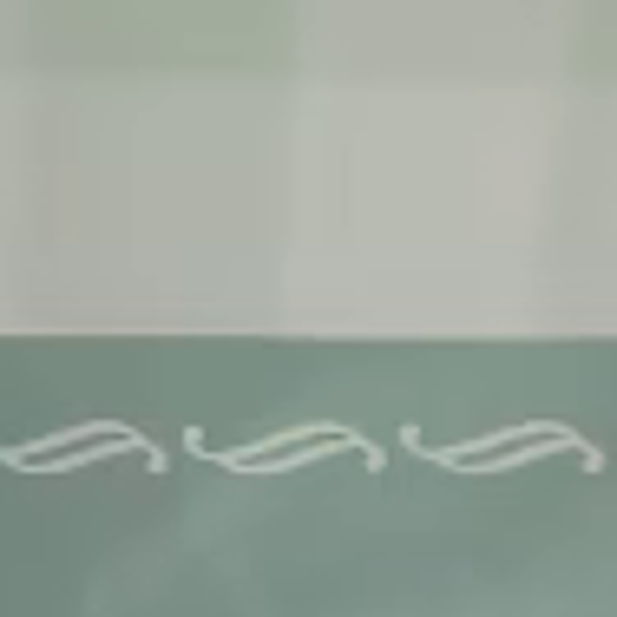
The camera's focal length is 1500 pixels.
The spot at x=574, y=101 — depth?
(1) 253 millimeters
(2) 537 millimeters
1

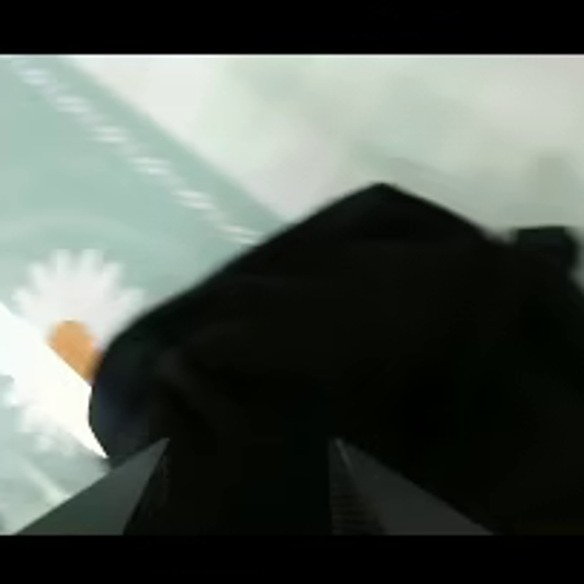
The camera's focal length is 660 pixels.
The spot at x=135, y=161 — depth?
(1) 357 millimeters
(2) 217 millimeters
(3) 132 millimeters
1

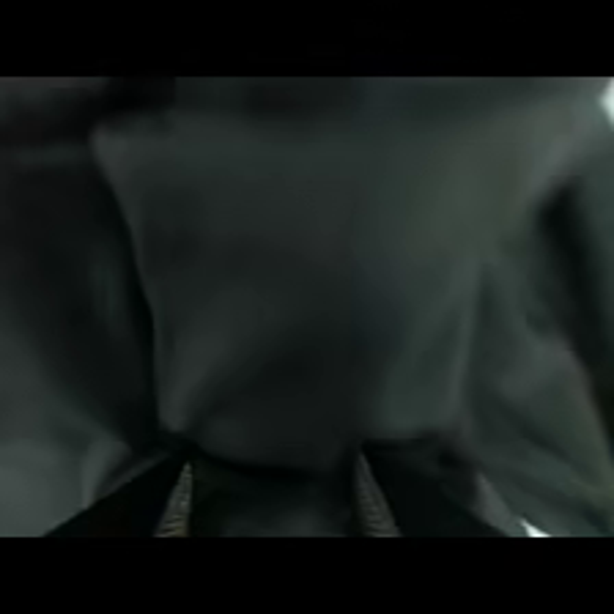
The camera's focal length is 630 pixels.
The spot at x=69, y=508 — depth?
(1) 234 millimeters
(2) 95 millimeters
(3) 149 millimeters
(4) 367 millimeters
1

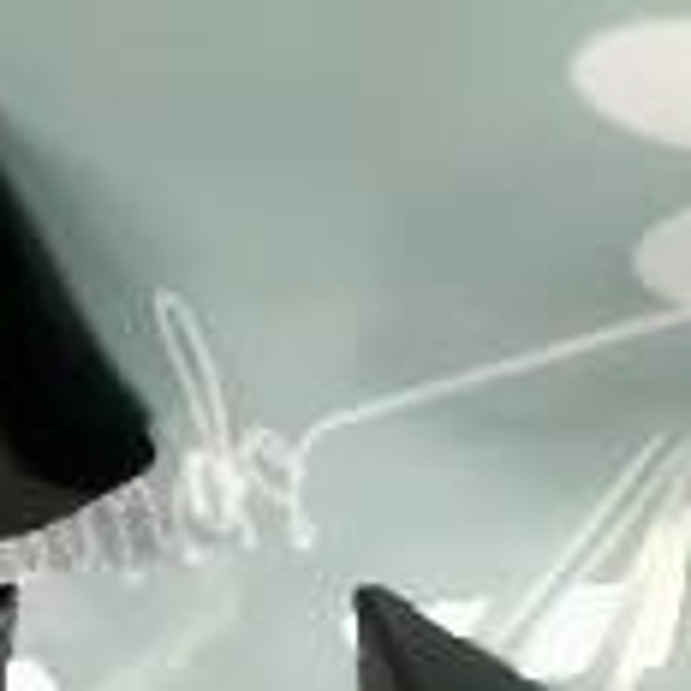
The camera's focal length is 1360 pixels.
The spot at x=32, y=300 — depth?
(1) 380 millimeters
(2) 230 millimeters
2

